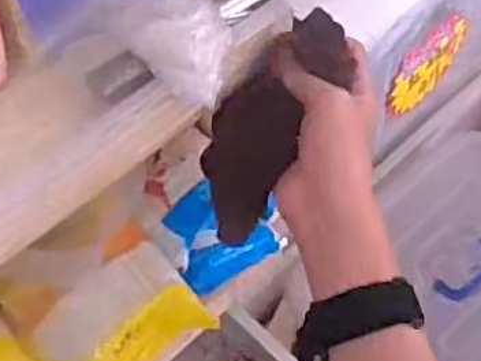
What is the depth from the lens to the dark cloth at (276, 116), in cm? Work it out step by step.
Edge pixels: (346, 35), (216, 227)
Real size across the view ≈ 15.4 cm
Size in pixels = √((346 − 216)² + (227 − 35)²) = 232 px
Focal length ≈ 790 px
Depth = focal length × real size ÷ size in pixels = 790 × 15.4 ÷ 232 = 52.4 cm
